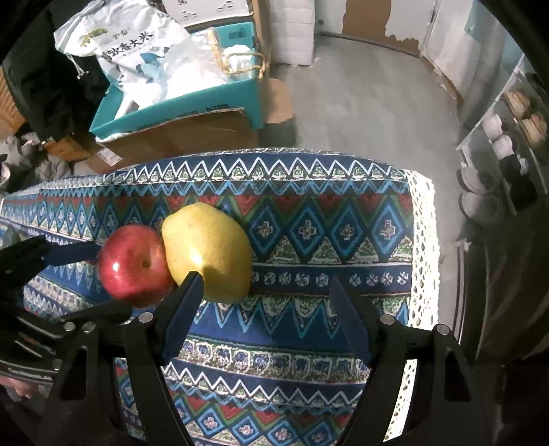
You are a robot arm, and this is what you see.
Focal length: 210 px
Measured in 3D, the distance from the pear @ (209, 250) to the apple @ (132, 266) is 0.063 m.
The camera is separated from point (210, 175) by 0.186 m.
As far as I can tell, the brown carton @ (185, 134) is 0.355 m from the camera.
Along the camera's viewing axis, the pear @ (209, 250) is 0.129 m out.
The vector from point (189, 107) to the brown carton @ (185, 134) has a length of 0.070 m.
